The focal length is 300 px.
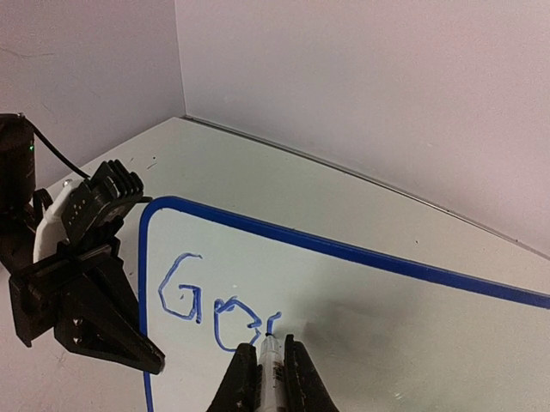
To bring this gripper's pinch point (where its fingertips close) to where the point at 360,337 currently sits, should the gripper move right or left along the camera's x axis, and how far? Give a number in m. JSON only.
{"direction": "right", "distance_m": 0.039}

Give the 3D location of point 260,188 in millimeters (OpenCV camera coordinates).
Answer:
(-13, -31, 493)

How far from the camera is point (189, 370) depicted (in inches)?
6.39

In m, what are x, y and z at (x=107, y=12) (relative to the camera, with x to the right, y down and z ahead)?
(-0.336, -0.406, 0.462)

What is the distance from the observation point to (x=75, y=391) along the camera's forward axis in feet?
0.737

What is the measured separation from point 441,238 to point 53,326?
479 mm

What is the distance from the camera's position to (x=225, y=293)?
0.143 meters

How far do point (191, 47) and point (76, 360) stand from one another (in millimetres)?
679

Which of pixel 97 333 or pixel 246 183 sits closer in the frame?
pixel 97 333

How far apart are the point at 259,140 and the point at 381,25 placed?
0.363m

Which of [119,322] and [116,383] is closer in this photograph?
[119,322]

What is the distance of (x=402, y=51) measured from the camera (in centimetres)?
38.4

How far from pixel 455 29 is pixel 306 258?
0.417 meters

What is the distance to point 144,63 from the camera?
0.600 metres

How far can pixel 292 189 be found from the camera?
1.610 ft

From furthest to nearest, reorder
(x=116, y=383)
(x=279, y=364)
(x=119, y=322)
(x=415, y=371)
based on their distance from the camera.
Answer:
(x=116, y=383) > (x=119, y=322) > (x=415, y=371) > (x=279, y=364)

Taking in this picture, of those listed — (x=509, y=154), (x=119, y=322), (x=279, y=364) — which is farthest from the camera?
(x=509, y=154)

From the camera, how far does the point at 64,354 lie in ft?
0.836

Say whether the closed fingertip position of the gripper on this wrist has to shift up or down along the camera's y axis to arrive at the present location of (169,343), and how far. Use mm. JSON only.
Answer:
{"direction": "down", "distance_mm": 34}

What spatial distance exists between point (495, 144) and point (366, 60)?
25.0 cm

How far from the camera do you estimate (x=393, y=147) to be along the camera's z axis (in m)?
0.483

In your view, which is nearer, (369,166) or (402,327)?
(402,327)

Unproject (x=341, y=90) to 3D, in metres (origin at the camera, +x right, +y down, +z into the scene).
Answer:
(0.128, -0.205, 0.484)

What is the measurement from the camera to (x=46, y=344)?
10.20 inches

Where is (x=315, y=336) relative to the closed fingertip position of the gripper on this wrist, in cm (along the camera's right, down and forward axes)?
(2.0, 1.0, 3.5)

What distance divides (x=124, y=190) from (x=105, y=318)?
0.085 metres

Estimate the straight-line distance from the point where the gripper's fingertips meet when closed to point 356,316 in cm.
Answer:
4.6
